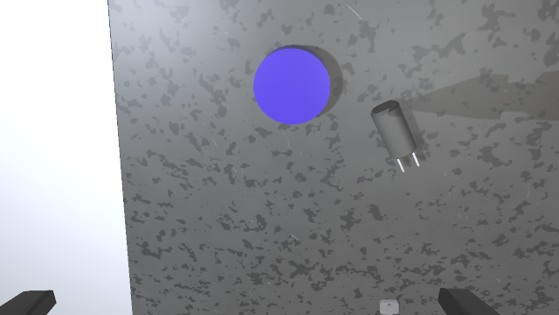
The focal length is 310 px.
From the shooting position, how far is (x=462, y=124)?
10.10 inches

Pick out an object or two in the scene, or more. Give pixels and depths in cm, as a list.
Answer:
- plug (394,130): 24.5 cm
- cap (292,85): 23.8 cm
- key (389,306): 36.3 cm

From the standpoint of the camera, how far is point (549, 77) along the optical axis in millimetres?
233

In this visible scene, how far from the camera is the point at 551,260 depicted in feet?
1.028

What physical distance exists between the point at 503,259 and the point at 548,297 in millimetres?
80

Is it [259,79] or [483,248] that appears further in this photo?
[483,248]

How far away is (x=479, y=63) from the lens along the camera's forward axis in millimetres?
233

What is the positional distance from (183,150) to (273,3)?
150 millimetres

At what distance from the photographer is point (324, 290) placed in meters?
0.366

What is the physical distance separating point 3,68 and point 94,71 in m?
0.361

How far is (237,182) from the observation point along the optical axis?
0.306m

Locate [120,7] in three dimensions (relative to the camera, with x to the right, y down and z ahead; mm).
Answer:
(-121, -114, 239)

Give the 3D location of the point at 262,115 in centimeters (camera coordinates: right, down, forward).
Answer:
(-1.5, -3.6, 27.0)

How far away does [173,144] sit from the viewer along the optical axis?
292 mm

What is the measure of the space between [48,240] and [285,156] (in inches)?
71.37

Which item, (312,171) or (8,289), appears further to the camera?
(8,289)

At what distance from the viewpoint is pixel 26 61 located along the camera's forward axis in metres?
1.151

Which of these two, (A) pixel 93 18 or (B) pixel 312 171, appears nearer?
(B) pixel 312 171
